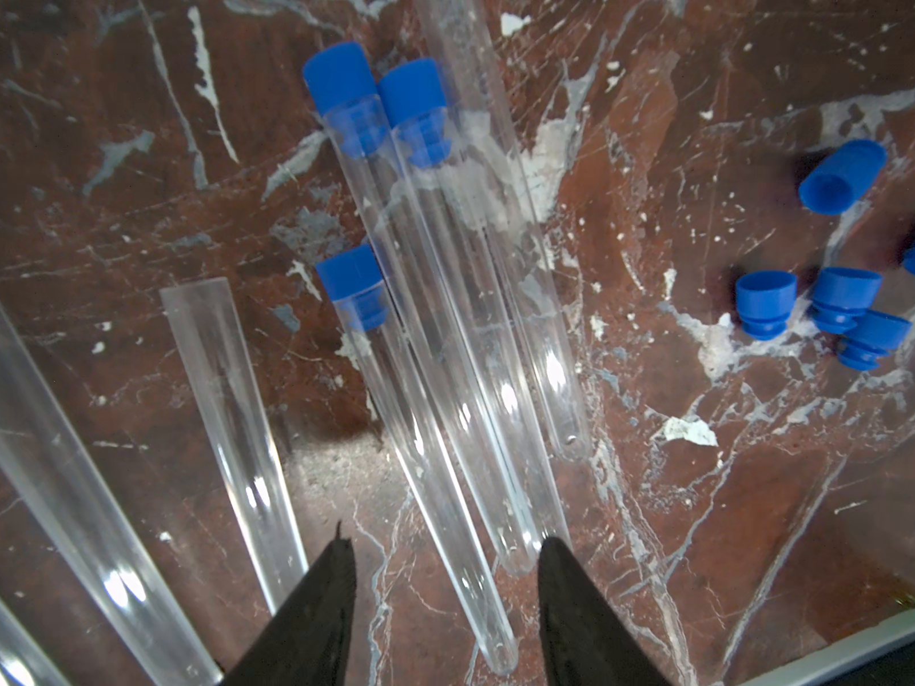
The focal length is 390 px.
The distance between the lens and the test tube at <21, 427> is 0.105 metres.
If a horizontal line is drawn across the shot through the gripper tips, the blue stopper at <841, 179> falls above it.
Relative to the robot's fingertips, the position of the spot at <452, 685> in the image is lower.
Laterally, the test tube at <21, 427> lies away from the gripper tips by 0.116 metres left.
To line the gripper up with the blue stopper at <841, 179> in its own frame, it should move 0.126 metres right and 0.076 metres up.
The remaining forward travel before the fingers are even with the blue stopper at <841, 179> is 0.068 metres.
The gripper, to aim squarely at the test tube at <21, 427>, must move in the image up.
